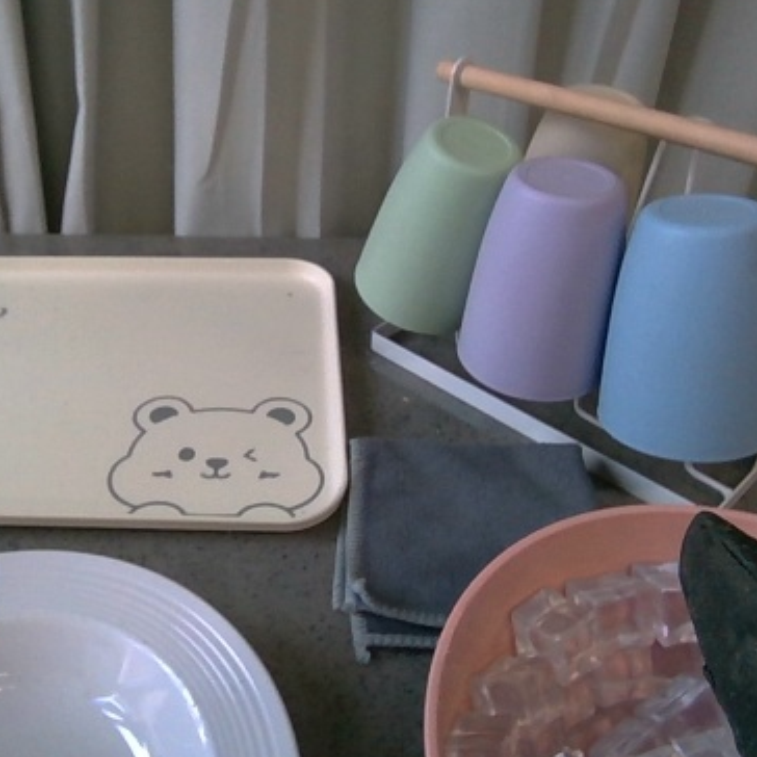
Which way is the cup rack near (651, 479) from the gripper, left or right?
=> right
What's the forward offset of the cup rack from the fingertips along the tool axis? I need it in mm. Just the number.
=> 261
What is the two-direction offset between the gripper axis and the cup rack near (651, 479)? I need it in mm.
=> right 189, down 203
